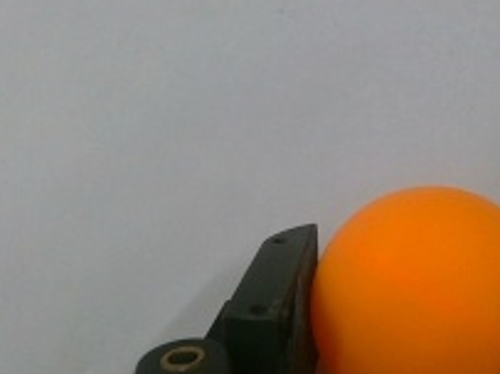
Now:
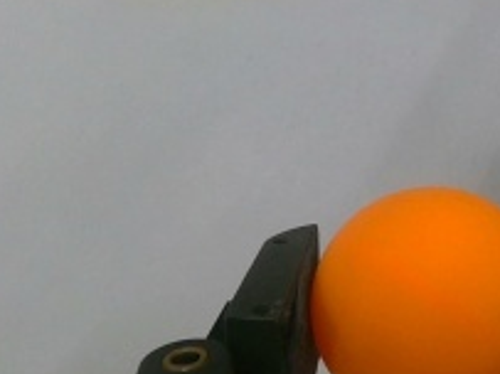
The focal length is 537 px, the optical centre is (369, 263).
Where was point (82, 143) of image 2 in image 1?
[2, 145]
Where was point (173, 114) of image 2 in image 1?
[149, 96]
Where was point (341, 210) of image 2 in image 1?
hidden
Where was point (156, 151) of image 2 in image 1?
[113, 156]
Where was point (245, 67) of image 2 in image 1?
[268, 21]
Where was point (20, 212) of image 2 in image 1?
out of view
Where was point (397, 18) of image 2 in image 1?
out of view
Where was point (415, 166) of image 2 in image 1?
out of view
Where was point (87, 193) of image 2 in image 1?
out of view
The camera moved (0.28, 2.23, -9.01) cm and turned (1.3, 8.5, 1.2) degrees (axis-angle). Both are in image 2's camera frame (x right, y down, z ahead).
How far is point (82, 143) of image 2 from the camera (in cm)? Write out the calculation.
Match in image 1: (2, 145)
Lens distortion: small
With the camera's turn undone = (2, 145) rotated by (-1.3, -8.5, -1.2) degrees = (-130, 153)
Shift in x = -130 - 82 = -212 px
Pixels from centre = -130 - 369 = -499 px
Depth = (focal length * move right - pixels from centre * move ahead) / shift = (537 * 0.28 - (-499) * (-9.01)) / (-212) = (150.36 - 4495.99) / (-212) = -4345.63 / (-212) = 20.5 cm
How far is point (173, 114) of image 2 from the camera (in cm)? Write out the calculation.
Match in image 1: (149, 96)
Lens distortion: small
With the camera's turn undone = (149, 96) rotated by (-1.3, -8.5, -1.2) degrees = (47, 103)
Shift in x = 47 - 173 = -126 px
Pixels from centre = 47 - 369 = -322 px
Depth = (focal length * move right - pixels from centre * move ahead) / shift = (537 * 0.28 - (-322) * (-9.01)) / (-126) = (150.36 - 2901.22) / (-126) = -2750.86 / (-126) = 21.8 cm
